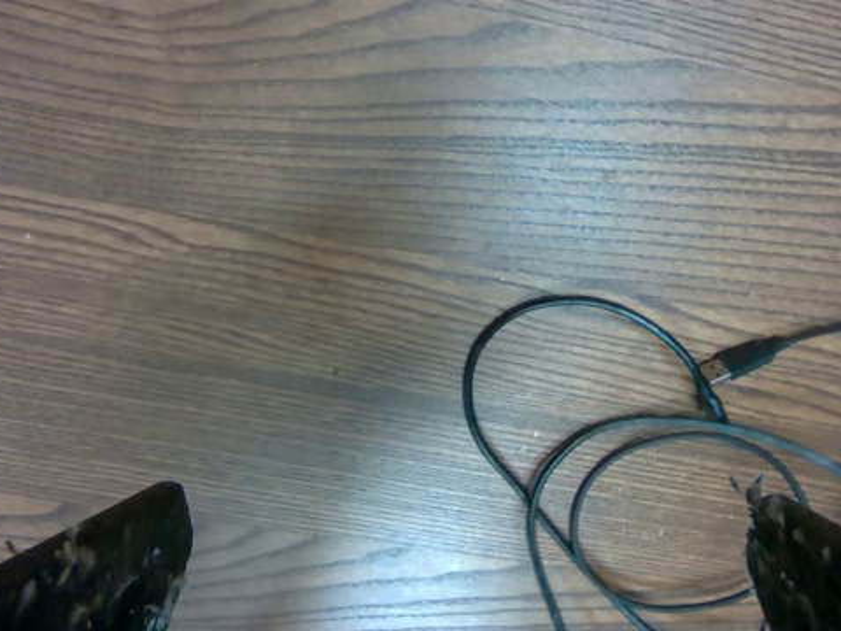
required lateral move for the plug at (742,361) - right
the plug at (742,361) distance from lens - 30.5cm
